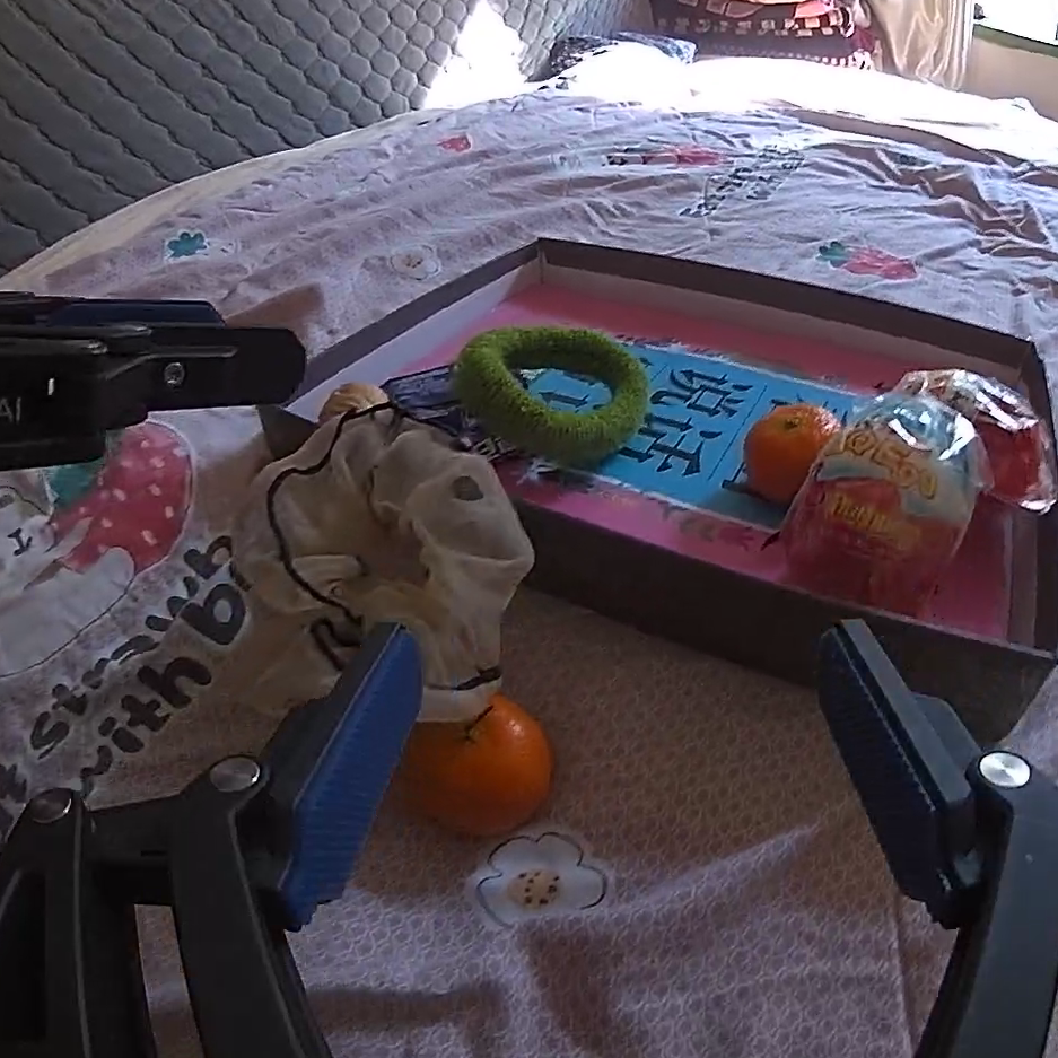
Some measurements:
Query: How wide must the gripper open to fit around the green scrunchie located at <571, 437>?
Result: 3.0 inches
Query: Could you tell me how far apart the orange located at <477, 778> and the green scrunchie located at <571, 437> really are?
Result: 5.2 inches
